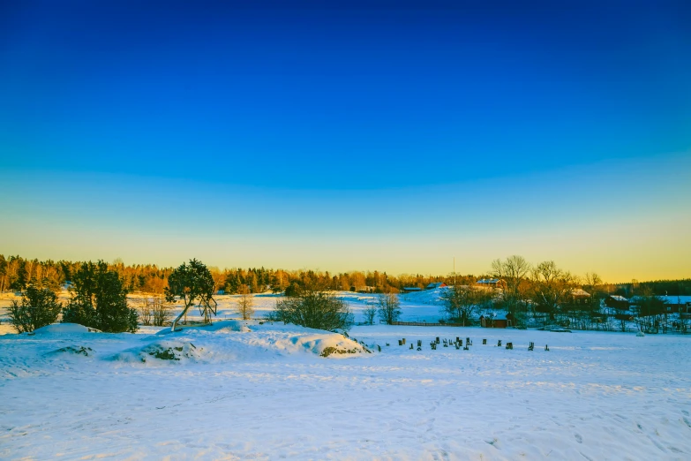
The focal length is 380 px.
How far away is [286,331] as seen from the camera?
1039 inches

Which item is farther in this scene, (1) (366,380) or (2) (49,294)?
(2) (49,294)

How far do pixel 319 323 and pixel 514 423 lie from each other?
2964 cm

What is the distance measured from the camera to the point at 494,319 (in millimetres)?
67062

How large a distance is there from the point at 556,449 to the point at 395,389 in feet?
21.7

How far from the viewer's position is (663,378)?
16672mm

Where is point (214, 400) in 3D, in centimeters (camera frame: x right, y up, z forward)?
(-389, -506, 1123)

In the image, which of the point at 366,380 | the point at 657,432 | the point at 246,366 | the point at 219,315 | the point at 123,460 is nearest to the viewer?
the point at 123,460

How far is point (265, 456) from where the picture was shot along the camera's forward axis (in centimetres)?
678

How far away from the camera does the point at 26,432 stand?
7.95 meters

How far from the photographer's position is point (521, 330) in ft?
183

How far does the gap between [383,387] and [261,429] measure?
646cm

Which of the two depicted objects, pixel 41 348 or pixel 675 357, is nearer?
pixel 41 348

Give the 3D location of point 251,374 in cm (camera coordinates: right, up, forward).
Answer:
(-398, -605, 1591)

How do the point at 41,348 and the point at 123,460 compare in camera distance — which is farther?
the point at 41,348

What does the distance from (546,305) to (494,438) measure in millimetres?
73300

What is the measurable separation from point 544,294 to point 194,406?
77.1 metres

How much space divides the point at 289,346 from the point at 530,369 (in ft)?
44.4

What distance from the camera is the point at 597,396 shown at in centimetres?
1218

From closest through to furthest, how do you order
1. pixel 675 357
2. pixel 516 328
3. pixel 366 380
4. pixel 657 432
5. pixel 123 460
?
pixel 123 460 < pixel 657 432 < pixel 366 380 < pixel 675 357 < pixel 516 328

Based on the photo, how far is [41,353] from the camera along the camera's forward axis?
17.3 m

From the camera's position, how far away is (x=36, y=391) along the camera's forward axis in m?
11.4

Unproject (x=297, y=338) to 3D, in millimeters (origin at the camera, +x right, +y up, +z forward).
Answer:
(-3038, -6892, 24031)
